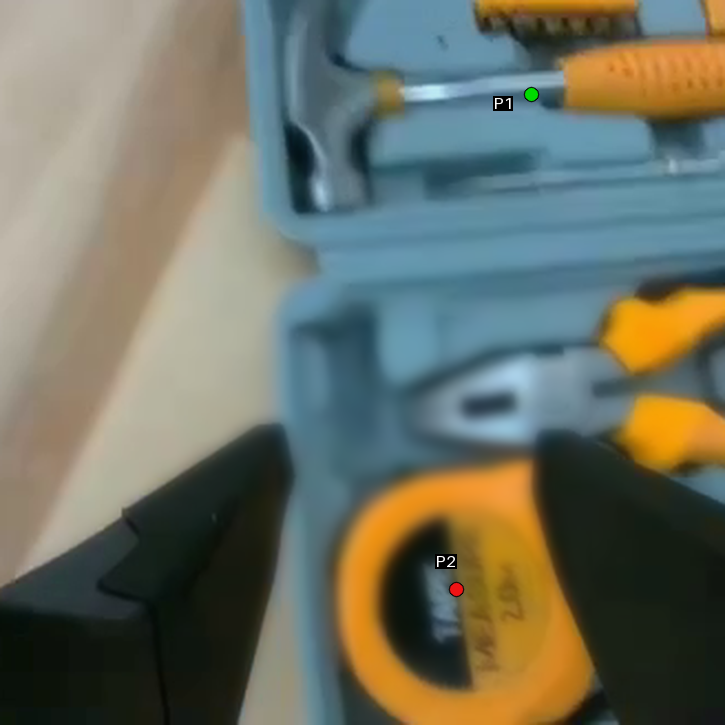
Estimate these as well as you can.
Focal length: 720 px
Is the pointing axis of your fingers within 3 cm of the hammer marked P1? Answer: no
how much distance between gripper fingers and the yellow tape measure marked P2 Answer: around 7.0 cm
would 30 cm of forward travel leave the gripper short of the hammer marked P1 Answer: no
